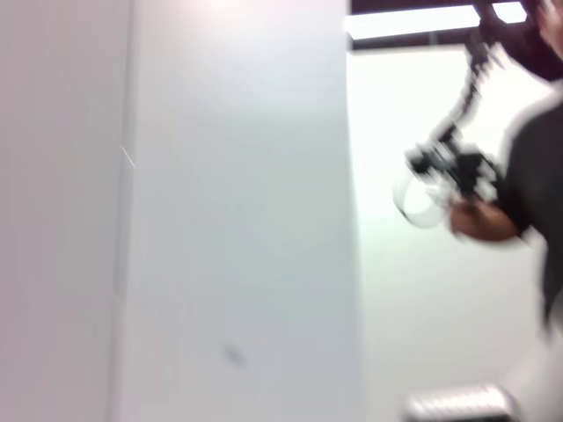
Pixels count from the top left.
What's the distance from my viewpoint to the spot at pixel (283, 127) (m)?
Roughly 0.915 m.
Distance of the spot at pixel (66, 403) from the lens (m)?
Roughly 0.762 m.
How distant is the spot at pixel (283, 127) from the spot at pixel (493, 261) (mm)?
Roughly 1003 mm.
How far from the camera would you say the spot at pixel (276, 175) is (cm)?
Roughly 90.2 cm.
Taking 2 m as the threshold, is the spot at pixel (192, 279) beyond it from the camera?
No.
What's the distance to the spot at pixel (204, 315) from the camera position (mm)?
Roughly 880 mm.
